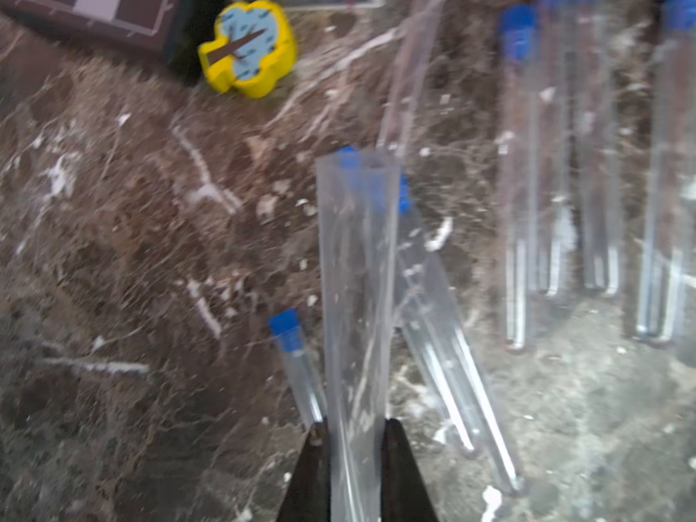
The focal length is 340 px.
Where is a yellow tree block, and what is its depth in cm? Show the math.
Pixel: (250, 56)
Edge pixels: (213, 86), (282, 12)
Span in the image = √((282 − 213)² + (86 − 12)²) = 101 px
Actual span ≈ 5.7 cm
Depth = focal length × actual span / span in the image = 340 × 5.7 / 101 = 19.2 cm
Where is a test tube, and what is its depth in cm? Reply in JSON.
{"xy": [678, 109], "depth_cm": 16.4}
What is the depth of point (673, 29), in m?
0.162
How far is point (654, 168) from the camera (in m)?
0.164
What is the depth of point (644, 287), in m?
0.162
